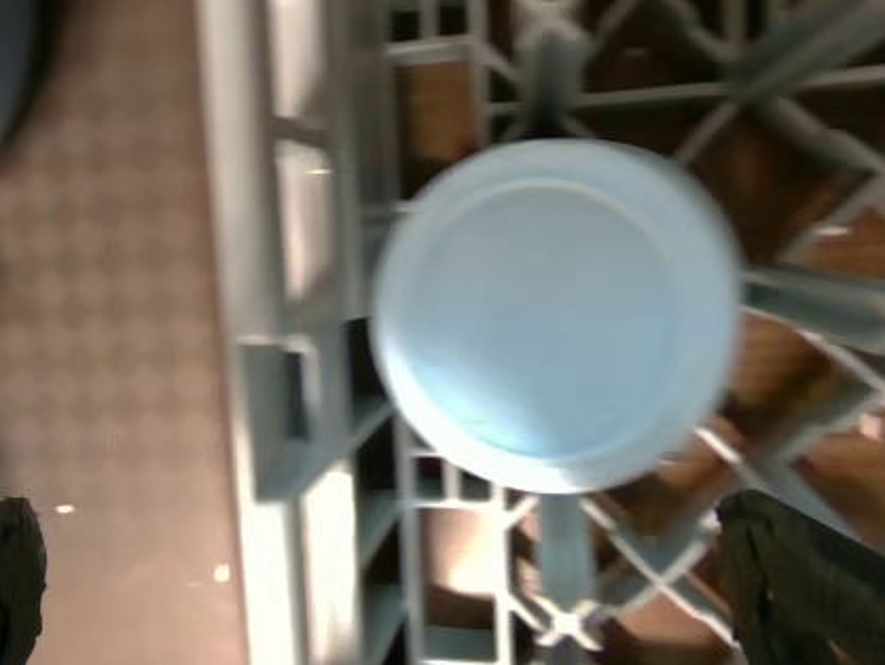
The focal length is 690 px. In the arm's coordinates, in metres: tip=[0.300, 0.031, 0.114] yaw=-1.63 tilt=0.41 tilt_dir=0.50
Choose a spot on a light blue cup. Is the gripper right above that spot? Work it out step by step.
Light blue cup: pixel (557, 293)
Going straight down, the gripper lands at: (458, 385)
Offset right in the image ≈ 0.026 m
Offset up in the image ≈ 0.036 m
Image right, in the arm's axes = (cos(yaw), sin(yaw)) = (cos(-1.63), sin(-1.63)) = (-0.059, -0.998)
Image up, in the arm's axes = (-sin(yaw), cos(yaw)) = (0.998, -0.059)
Move = offset right * image right + offset up * image up = 0.026 * (-0.059, -0.998) + 0.036 * (0.998, -0.059) = (0.034, -0.028) m
Target = tip + move = (0.300, 0.031) + (0.034, -0.028) = (0.334, 0.003) m
Length of the move = sqrt(0.034^2 + (-0.028)^2) = 0.044 m
Lined up (within 0.02 m)? 0.044 >= 0.02, so no
